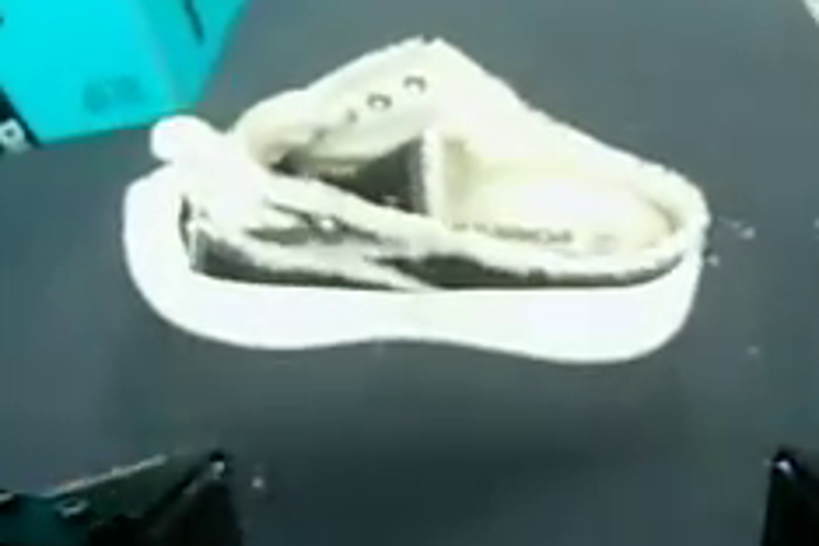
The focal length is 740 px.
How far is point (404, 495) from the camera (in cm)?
26.5
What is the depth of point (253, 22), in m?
0.528
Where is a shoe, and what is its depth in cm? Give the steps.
Location: (362, 246)
Edge pixels: (409, 340), (423, 40)
Span in the image = √((423 - 409)² + (340 - 40)²) = 300 px
Actual span ≈ 12.6 cm
Depth = focal length · actual span / span in the image = 740 · 12.6 / 300 = 31.1 cm
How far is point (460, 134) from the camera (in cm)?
30.8
